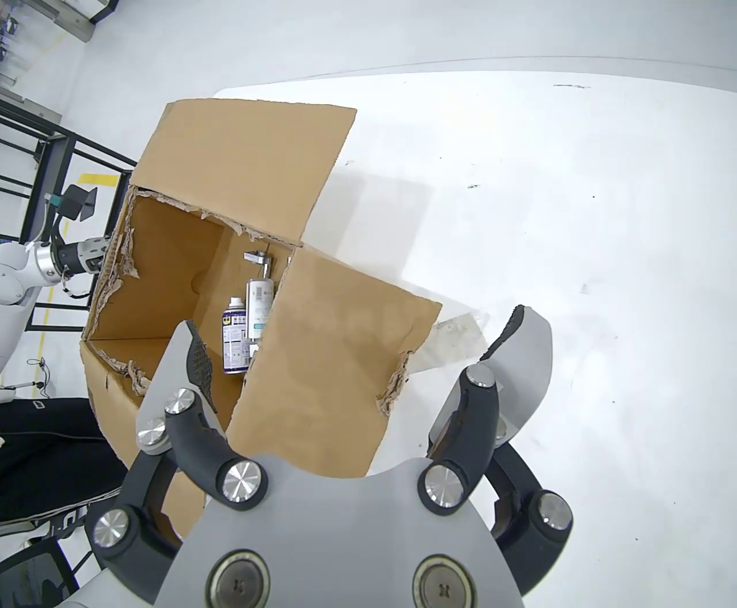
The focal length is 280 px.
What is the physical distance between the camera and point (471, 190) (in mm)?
321

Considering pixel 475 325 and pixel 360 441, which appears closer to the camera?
pixel 360 441

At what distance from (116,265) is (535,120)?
1.817 feet

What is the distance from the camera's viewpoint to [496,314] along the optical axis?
29.8 cm

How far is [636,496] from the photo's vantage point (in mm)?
229

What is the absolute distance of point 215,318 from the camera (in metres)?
0.468

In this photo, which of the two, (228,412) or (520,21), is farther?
(520,21)

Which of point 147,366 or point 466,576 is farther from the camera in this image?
point 147,366

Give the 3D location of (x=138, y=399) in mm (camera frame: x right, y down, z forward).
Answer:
(-247, 116, 305)

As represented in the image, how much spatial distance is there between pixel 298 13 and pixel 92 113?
2.342 m

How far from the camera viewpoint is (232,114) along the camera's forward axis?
0.273 metres

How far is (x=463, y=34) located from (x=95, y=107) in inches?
126.87

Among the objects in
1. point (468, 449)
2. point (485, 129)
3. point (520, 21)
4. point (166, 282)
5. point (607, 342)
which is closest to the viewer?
point (468, 449)

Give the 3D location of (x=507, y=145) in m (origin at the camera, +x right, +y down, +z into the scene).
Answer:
(0.175, -0.176, 0.308)

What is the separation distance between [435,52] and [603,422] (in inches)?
52.19

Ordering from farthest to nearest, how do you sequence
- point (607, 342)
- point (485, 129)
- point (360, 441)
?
1. point (485, 129)
2. point (607, 342)
3. point (360, 441)

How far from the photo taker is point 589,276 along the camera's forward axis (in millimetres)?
264

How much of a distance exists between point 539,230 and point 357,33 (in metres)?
1.468

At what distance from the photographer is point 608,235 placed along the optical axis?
0.260 metres

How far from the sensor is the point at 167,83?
6.024ft

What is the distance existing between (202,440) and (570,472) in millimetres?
340

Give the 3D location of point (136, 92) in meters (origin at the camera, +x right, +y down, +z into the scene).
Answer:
(-1.725, -1.610, 2.016)

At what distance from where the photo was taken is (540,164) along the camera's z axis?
0.291m
